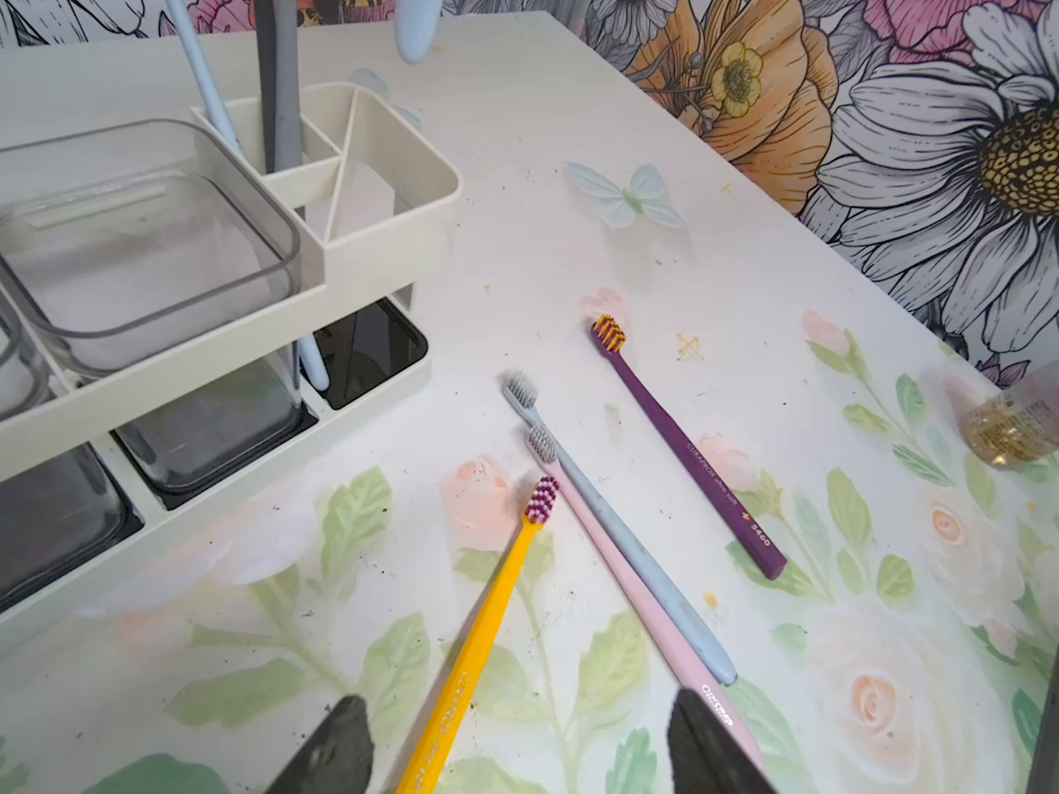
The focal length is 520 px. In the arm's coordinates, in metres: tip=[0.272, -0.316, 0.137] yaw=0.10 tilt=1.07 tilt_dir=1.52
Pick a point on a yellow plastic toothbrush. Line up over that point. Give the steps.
Yellow plastic toothbrush: pixel (463, 680)
Spot straight below the gripper: (436, 761)
Error right in the picture: about 0.009 m
Error up in the picture: about 0.027 m
Picture right, in the arm's axes = (cos(yaw), sin(yaw)) = (cos(0.10), sin(0.10)) = (0.995, 0.100)
Picture up, in the arm's axes = (-sin(yaw), cos(yaw)) = (-0.100, 0.995)
Move = error right * picture right + error up * picture up = 0.009 * (0.995, 0.100) + 0.027 * (-0.100, 0.995) = (0.006, 0.028) m
Target = tip + move = (0.272, -0.316) + (0.006, 0.028) = (0.278, -0.288) m
Distance to move = sqrt(0.006^2 + 0.028^2) = 0.029 m
Lined up already (within 0.02 m)? 0.029 >= 0.02, so no
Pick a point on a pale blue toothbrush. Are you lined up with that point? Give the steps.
Pale blue toothbrush: pixel (415, 22)
Spot straight below the gripper: (436, 761)
Error right in the picture: about -0.042 m
Error up in the picture: about 0.187 m
Picture right, in the arm's axes = (cos(yaw), sin(yaw)) = (cos(0.10), sin(0.10)) = (0.995, 0.100)
Picture up, in the arm's axes = (-sin(yaw), cos(yaw)) = (-0.100, 0.995)
Move = error right * picture right + error up * picture up = -0.042 * (0.995, 0.100) + 0.187 * (-0.100, 0.995) = (-0.060, 0.182) m
Target = tip + move = (0.272, -0.316) + (-0.060, 0.182) = (0.212, -0.134) m
Distance to move = sqrt((-0.060)^2 + 0.182^2) = 0.192 m
Lined up (within 0.02 m)? 0.192 >= 0.02, so no
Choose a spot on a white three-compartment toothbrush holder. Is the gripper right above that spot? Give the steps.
White three-compartment toothbrush holder: pixel (396, 155)
Spot straight below the gripper: (436, 761)
Error right in the picture: about -0.047 m
Error up in the picture: about 0.208 m
Picture right, in the arm's axes = (cos(yaw), sin(yaw)) = (cos(0.10), sin(0.10)) = (0.995, 0.100)
Picture up, in the arm's axes = (-sin(yaw), cos(yaw)) = (-0.100, 0.995)
Move = error right * picture right + error up * picture up = -0.047 * (0.995, 0.100) + 0.208 * (-0.100, 0.995) = (-0.068, 0.202) m
Target = tip + move = (0.272, -0.316) + (-0.068, 0.202) = (0.204, -0.114) m
Distance to move = sqrt((-0.068)^2 + 0.202^2) = 0.213 m
Lined up (within 0.02 m)? 0.213 >= 0.02, so no
